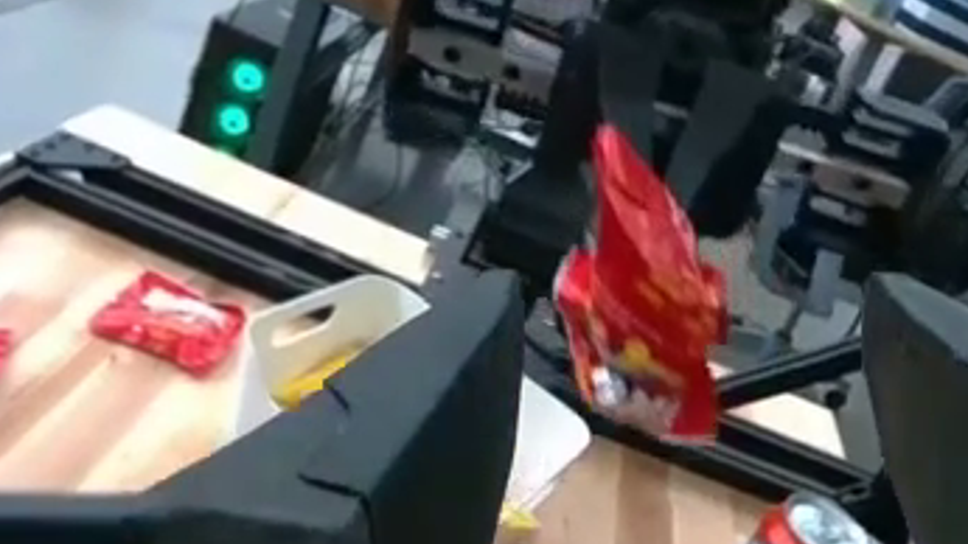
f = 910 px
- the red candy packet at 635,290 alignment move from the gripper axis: 0.7 cm to the left; 3.4 cm down.
